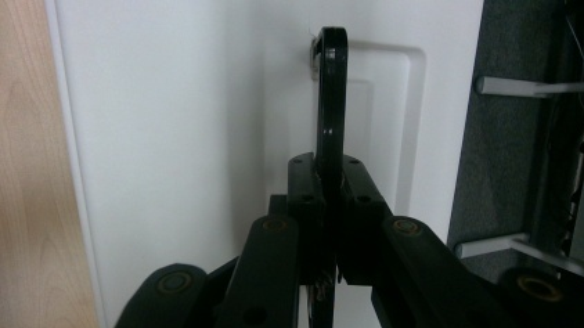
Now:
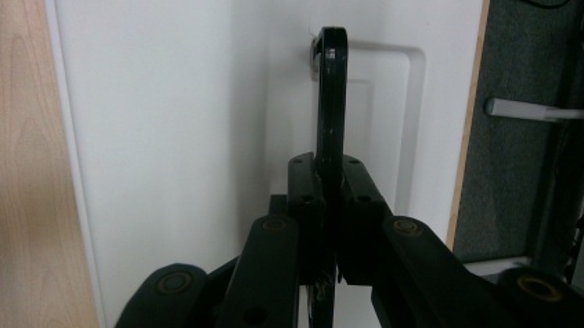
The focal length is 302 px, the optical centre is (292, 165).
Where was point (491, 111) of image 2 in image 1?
[482, 89]
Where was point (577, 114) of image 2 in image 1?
[566, 87]
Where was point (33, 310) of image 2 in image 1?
[34, 279]
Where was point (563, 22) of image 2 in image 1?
out of view
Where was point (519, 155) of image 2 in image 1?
[512, 133]
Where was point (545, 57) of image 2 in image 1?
[532, 33]
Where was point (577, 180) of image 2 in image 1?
[570, 155]
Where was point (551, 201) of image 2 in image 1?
[545, 177]
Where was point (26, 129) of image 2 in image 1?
[14, 94]
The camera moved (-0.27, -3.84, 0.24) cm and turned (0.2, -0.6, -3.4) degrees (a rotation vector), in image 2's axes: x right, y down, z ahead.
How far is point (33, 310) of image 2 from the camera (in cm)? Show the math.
Same point in image 1: (34, 279)
Lens distortion: small
With the camera's turn undone = (34, 279) rotated by (-0.2, 0.6, 3.4) degrees = (33, 264)
Parallax in y = 264 - 310 = -46 px
Pixels from centre = 264 - 165 = 99 px
Depth = (focal length × move down - pixels from centre × move ahead) / parallax = (302 × (-3.84) - 99 × 0.24) / (-46) = (-1159.68 - 23.76) / (-46) = -1183.44 / (-46) = 25.7 cm
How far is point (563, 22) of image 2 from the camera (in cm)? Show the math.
Same point in image 1: out of view, so can't triangulate
Depth by eye ≈ 126.1 cm
